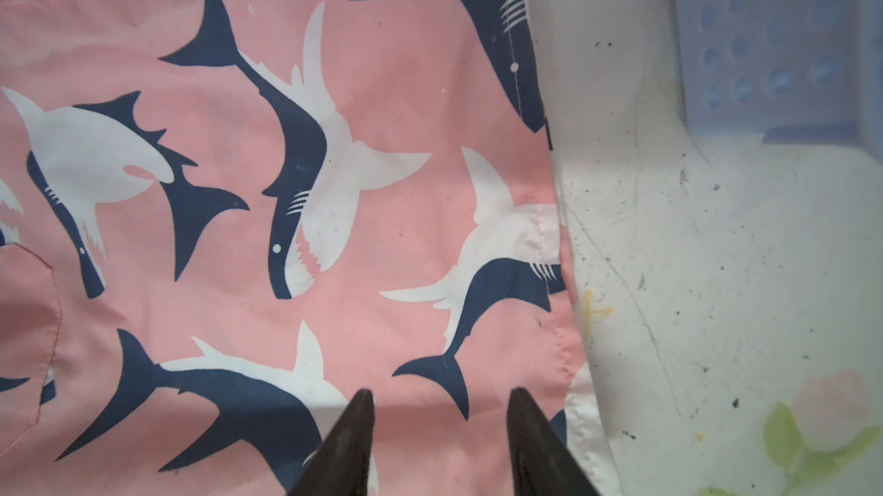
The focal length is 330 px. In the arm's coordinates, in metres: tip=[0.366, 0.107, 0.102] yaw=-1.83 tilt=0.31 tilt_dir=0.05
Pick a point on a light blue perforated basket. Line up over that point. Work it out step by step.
Light blue perforated basket: pixel (772, 37)
Going straight down, the gripper lands at: (453, 287)
Gap right in the picture ≈ 0.106 m
Gap up in the picture ≈ 0.101 m
Picture right, in the arm's axes = (cos(yaw), sin(yaw)) = (cos(-1.83), sin(-1.83)) = (-0.256, -0.967)
Picture up, in the arm's axes = (-sin(yaw), cos(yaw)) = (0.967, -0.256)
Move = gap right · picture right + gap up · picture up = 0.106 · (-0.256, -0.967) + 0.101 · (0.967, -0.256) = (0.071, -0.128) m
Goal = tip + move = (0.366, 0.107) + (0.071, -0.128) = (0.437, -0.021) m
Length of the move = √(0.071² + (-0.128)²) = 0.146 m
Already lined up (within 0.02 m)? 0.146 ≥ 0.02, so no
